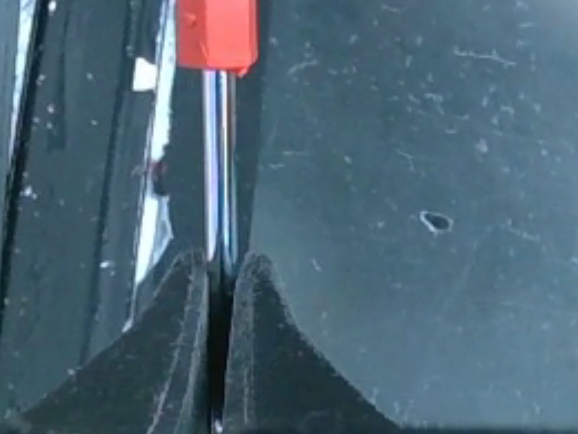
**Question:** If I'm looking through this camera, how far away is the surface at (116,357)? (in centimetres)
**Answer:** 9.9

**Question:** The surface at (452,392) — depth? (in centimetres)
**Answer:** 53.9

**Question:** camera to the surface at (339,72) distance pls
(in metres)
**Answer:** 0.500

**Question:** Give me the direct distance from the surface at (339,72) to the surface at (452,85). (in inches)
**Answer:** 3.7

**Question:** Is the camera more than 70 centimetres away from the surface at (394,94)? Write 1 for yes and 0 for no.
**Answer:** 0

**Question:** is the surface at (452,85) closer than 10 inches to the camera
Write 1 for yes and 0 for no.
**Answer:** 0

